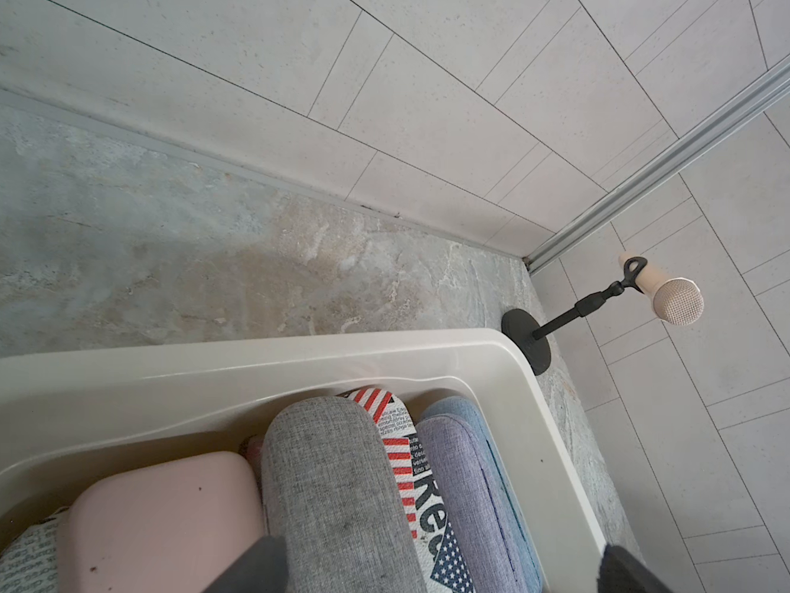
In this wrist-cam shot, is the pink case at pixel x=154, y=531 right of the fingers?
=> No.
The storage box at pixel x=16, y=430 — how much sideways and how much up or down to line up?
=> Left: 13.8 centimeters and up: 0.3 centimeters.
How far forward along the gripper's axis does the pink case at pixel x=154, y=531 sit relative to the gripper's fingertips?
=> 4.1 centimeters.
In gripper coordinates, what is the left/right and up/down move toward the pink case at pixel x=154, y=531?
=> Left: 11.4 centimeters and down: 4.8 centimeters.
